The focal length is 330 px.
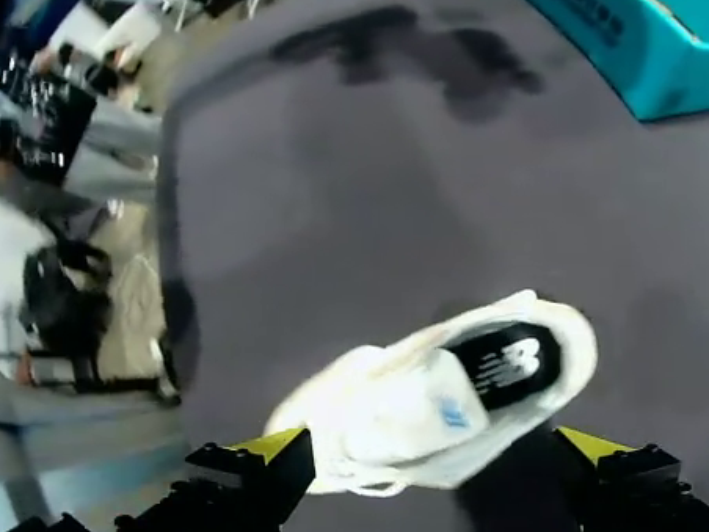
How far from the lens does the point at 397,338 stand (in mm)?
289

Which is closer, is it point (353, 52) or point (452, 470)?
point (452, 470)

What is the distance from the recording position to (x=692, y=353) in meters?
0.183

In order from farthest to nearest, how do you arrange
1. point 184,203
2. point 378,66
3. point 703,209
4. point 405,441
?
point 184,203 → point 378,66 → point 703,209 → point 405,441

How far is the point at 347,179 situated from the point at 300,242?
8.1 cm

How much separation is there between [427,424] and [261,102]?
456mm

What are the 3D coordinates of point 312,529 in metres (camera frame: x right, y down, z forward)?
(-0.065, 0.279, 0.276)

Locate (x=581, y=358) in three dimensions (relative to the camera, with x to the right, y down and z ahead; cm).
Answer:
(11.7, 4.7, 13.8)

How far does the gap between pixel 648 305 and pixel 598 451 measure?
25.5 cm

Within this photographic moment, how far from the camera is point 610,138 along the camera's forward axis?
0.257 m

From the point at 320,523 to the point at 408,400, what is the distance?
22.5 cm

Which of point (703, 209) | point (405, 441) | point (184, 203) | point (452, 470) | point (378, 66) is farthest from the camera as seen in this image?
point (184, 203)

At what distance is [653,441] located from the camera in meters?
0.180

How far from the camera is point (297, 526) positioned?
0.927 ft

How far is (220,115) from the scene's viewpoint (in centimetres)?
45.9

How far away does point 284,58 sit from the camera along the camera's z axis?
1.457 feet

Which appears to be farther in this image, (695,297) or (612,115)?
(612,115)

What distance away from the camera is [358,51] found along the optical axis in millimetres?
394

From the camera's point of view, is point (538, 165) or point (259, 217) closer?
point (538, 165)

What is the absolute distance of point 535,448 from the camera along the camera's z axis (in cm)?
22.5

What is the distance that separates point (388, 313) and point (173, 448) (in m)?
0.606

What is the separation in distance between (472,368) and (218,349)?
281 mm

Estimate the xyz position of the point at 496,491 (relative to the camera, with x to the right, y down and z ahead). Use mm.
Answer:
(120, 204, 227)
